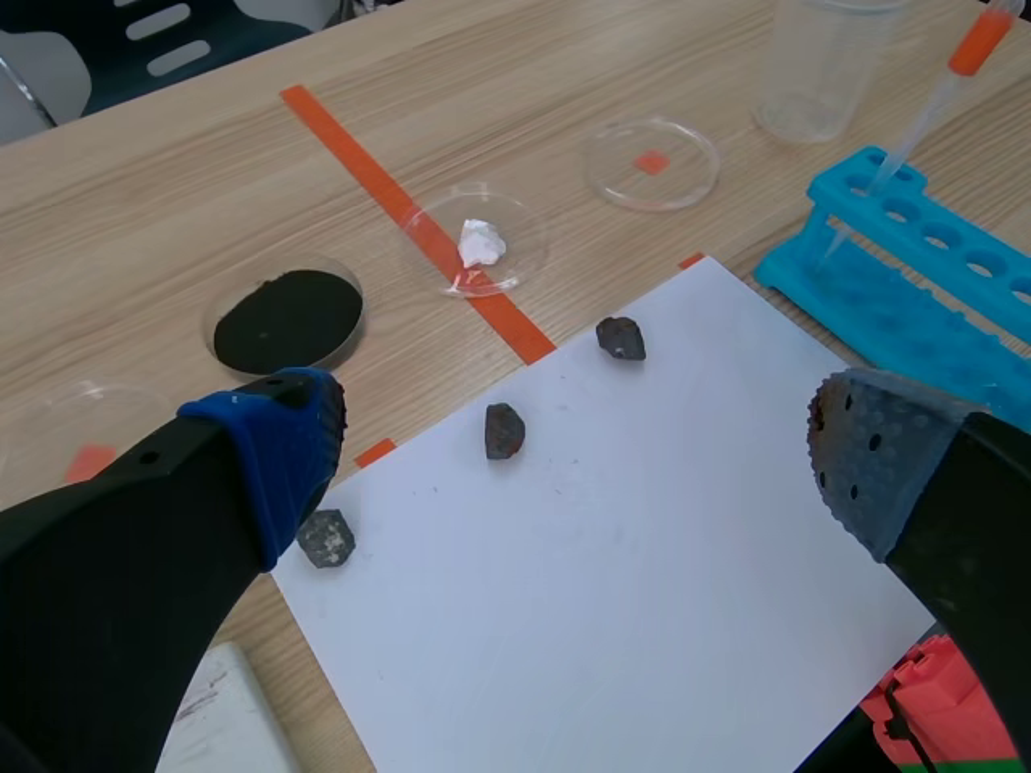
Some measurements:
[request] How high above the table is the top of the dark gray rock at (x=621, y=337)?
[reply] 0.020 m
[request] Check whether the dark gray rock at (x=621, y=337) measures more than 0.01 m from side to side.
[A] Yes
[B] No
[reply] A
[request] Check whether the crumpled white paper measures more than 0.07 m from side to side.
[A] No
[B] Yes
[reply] A
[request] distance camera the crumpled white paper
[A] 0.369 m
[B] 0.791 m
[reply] A
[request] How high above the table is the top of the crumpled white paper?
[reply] 0.016 m
